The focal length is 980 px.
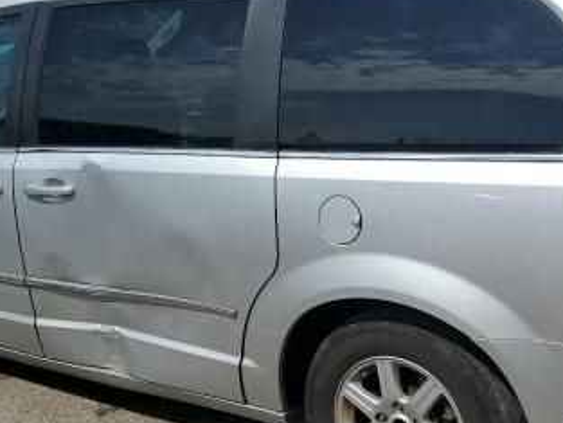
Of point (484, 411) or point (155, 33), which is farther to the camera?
point (155, 33)

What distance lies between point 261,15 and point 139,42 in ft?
1.85

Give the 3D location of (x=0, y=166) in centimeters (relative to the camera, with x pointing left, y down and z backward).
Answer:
(110, -18, -385)

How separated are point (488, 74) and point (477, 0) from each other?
226 millimetres

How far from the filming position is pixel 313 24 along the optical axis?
10.1ft

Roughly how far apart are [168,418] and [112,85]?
1400mm

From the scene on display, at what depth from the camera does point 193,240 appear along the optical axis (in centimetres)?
327

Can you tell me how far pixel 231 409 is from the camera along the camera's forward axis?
3449 millimetres

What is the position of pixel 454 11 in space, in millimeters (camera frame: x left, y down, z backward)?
(-500, -579, -2803)

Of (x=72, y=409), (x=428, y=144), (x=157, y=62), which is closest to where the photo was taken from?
(x=428, y=144)

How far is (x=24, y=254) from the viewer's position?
3832 millimetres

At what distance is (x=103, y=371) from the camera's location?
12.4 feet

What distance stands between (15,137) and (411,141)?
176cm

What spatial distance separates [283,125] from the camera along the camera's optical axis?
309cm

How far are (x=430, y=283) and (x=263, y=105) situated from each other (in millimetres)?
818

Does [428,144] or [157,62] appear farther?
[157,62]

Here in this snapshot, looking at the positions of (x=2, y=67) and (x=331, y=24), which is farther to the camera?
(x=2, y=67)

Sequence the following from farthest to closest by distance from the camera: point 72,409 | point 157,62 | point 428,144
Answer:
1. point 72,409
2. point 157,62
3. point 428,144

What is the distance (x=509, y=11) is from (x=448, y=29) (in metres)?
0.18

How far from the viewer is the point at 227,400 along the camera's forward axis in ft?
11.2

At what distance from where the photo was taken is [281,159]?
3058 mm

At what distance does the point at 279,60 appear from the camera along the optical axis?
3.12m

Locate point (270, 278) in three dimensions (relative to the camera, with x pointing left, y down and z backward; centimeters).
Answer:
(3, 21, -310)
